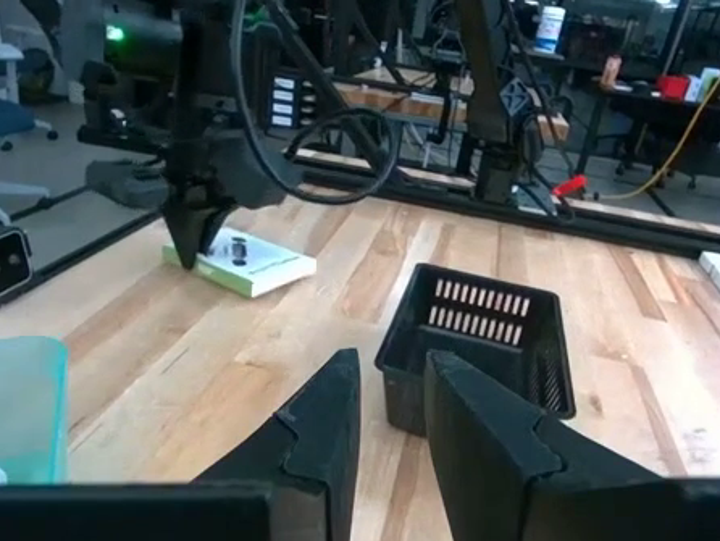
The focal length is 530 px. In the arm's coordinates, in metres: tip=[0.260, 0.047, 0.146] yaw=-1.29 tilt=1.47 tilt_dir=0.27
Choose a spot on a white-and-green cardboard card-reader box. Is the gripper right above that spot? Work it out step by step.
White-and-green cardboard card-reader box: at (249, 265)
Where the gripper would land: below the picture
Offset right in the picture ≈ -0.092 m
Offset up in the picture ≈ 0.338 m
Picture right, in the arm's axes = (cos(yaw), sin(yaw)) = (cos(-1.29), sin(-1.29)) = (0.277, -0.961)
Picture up, in the arm's axes = (-sin(yaw), cos(yaw)) = (0.961, 0.277)
Move = offset right × picture right + offset up × picture up = -0.092 × (0.277, -0.961) + 0.338 × (0.961, 0.277) = (0.299, 0.182) m
Target = tip + move = (0.260, 0.047) + (0.299, 0.182) = (0.559, 0.229) m
Distance to move = √(0.299² + 0.182²) = 0.350 m
Lined up (within 0.02 m)? 0.350 ≥ 0.02, so no
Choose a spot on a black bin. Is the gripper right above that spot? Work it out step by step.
Black bin: at (489, 320)
Where the gripper would land: below the picture
Offset right in the picture ≈ 0.110 m
Offset up in the picture ≈ 0.277 m
Picture right, in the arm's axes = (cos(yaw), sin(yaw)) = (cos(-1.29), sin(-1.29)) = (0.277, -0.961)
Picture up, in the arm's axes = (-sin(yaw), cos(yaw)) = (0.961, 0.277)
Move = offset right × picture right + offset up × picture up = 0.110 × (0.277, -0.961) + 0.277 × (0.961, 0.277) = (0.297, -0.029) m
Target = tip + move = (0.260, 0.047) + (0.297, -0.029) = (0.557, 0.018) m
Distance to move = √(0.297² + (-0.029)²) = 0.298 m
Lined up (within 0.02 m)? 0.298 ≥ 0.02, so no
